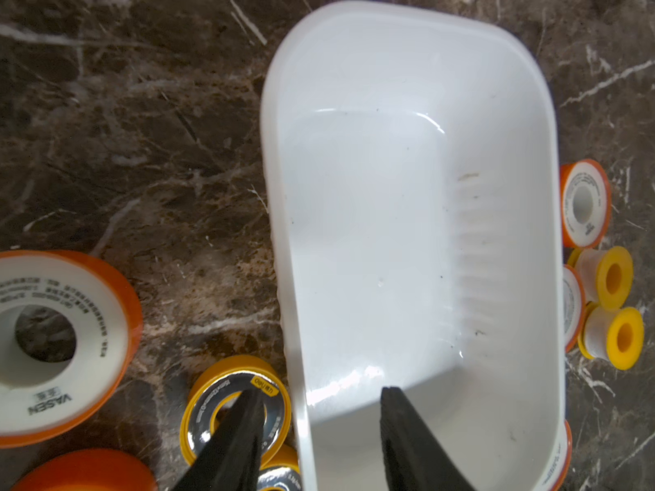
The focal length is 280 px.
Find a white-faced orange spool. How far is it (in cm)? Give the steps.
Pixel: (8, 399)
Endpoints: (36, 251), (36, 442)
Apparent size = 442 - 251 = 191 px
True size ≈ 7.2 cm
Depth = focal length × true size / apparent size = 280 × 7.2 / 191 = 10.6 cm
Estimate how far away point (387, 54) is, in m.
0.133
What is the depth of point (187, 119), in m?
0.146
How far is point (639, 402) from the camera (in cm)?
33.2
